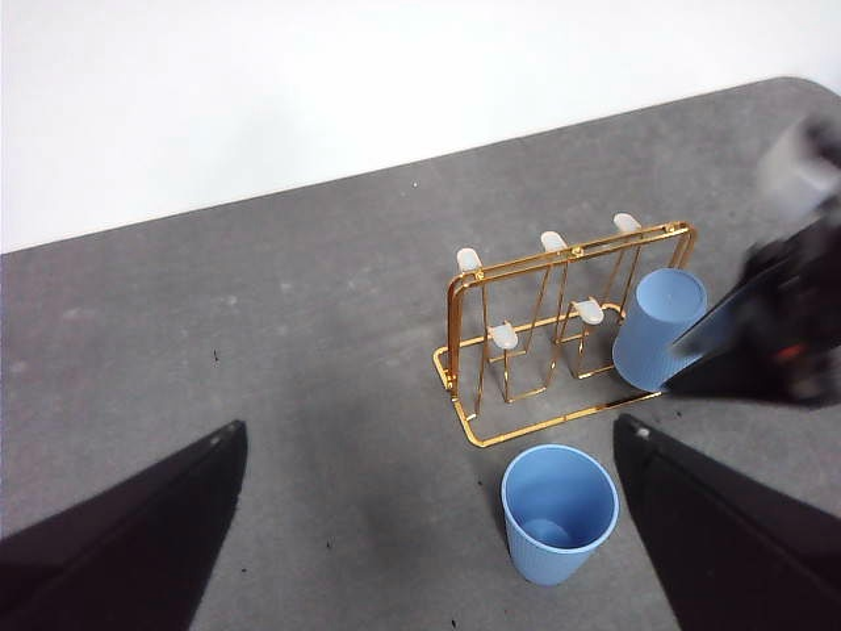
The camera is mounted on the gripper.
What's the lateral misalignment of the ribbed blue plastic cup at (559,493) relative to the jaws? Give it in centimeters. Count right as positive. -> 11
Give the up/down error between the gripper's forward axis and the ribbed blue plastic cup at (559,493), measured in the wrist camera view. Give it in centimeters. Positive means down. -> 24
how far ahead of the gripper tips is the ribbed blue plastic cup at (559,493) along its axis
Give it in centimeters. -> 30
